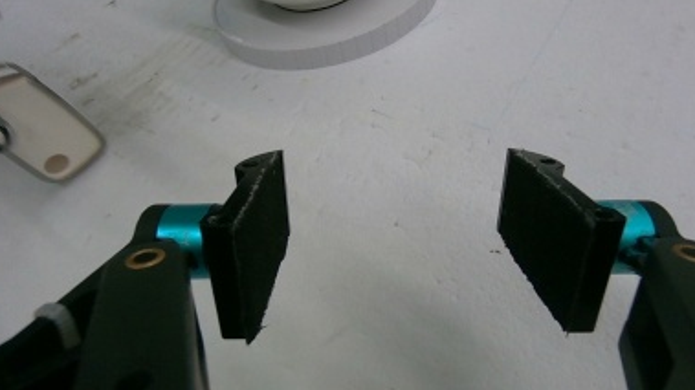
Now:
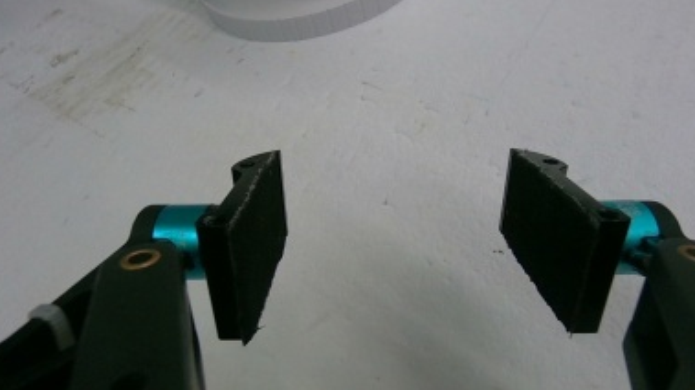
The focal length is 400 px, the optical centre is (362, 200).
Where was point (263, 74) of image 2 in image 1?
[277, 100]
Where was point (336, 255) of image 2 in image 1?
[350, 273]
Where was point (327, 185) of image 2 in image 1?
[340, 207]
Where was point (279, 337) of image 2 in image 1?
[298, 351]
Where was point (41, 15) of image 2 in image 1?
[60, 39]
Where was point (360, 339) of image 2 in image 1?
[375, 352]
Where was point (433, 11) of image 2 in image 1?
[437, 45]
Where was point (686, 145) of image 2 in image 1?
[672, 174]
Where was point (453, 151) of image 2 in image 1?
[459, 176]
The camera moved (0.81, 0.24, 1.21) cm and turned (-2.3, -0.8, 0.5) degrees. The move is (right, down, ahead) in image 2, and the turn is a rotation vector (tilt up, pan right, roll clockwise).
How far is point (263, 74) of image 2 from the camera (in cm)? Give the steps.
Same point in image 1: (277, 100)
Lens distortion: small
Without the rotation = (277, 100) rotated by (2.3, 0.8, -0.5) degrees = (281, 84)
Shift in x = 281 − 263 = 18 px
Pixels from centre = 281 − 362 = -81 px
Depth = (focal length × move right − pixels from centre × move ahead) ÷ shift = (400 × 0.81 − (-81) × 1.21) ÷ 18 = (324 − (-98.01)) ÷ 18 = 422.01 ÷ 18 = 23.4 cm
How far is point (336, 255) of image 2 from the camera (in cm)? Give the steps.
Same point in image 1: (350, 273)
Lens distortion: small
Without the rotation = (350, 273) rotated by (2.3, 0.8, -0.5) degrees = (356, 257)
Shift in x = 356 − 336 = 20 px
Pixels from centre = 356 − 362 = -6 px
Depth = (focal length × move right − pixels from centre × move ahead) ÷ shift = (400 × 0.81 − (-6) × 1.21) ÷ 20 = (324 − (-7.26)) ÷ 20 = 331.26 ÷ 20 = 16.6 cm
